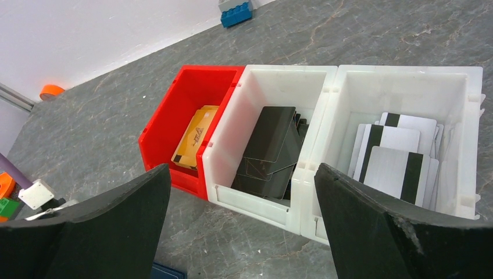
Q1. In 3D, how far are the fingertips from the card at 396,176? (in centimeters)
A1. 18.9 cm.

